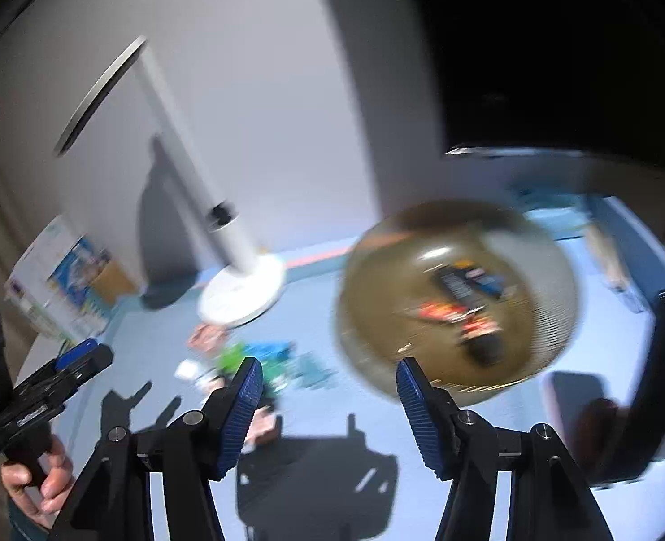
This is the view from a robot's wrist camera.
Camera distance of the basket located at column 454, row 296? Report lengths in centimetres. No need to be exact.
31 cm
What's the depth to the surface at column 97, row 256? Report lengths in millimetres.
469 mm
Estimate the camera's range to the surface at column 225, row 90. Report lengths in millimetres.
313 mm
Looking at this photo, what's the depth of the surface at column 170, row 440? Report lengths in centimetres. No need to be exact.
6 cm
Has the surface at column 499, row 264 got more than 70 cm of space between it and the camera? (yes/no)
no
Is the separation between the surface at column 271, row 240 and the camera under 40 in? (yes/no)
yes
